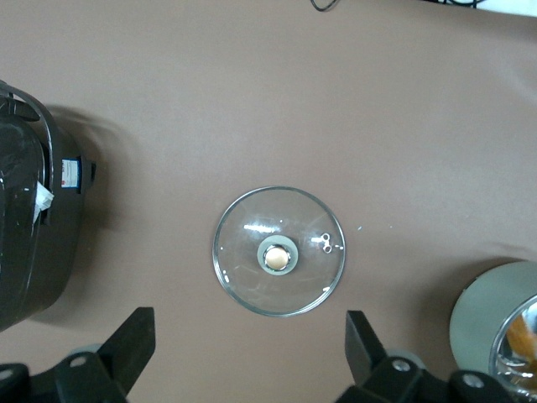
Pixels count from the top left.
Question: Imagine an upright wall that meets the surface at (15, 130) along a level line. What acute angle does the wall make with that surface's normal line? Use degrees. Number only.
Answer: 33

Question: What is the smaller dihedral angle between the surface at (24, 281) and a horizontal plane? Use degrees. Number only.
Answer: 77

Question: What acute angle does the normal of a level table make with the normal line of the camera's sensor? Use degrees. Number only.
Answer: 5

